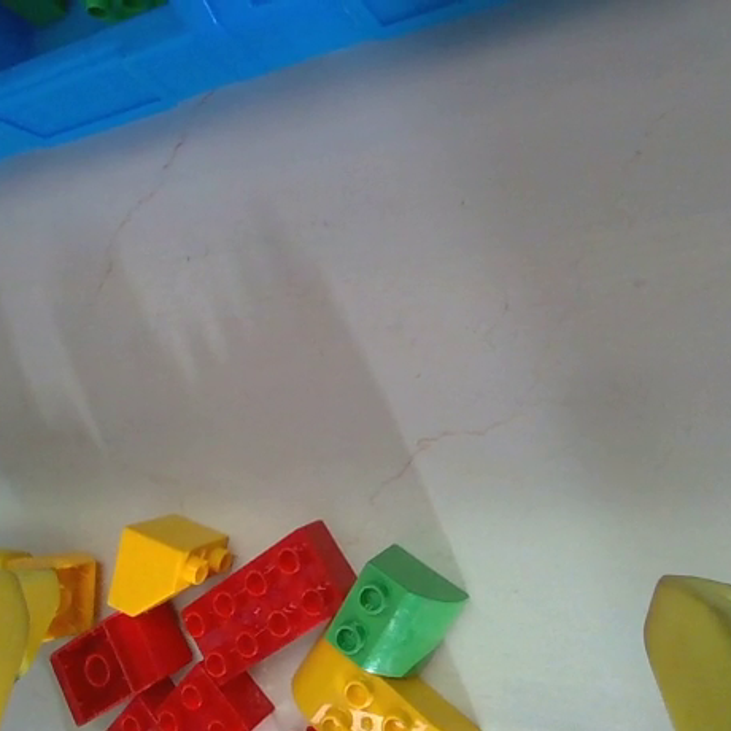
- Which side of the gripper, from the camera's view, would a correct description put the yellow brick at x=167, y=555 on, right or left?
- left
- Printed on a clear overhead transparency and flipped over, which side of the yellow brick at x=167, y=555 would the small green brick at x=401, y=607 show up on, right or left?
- left
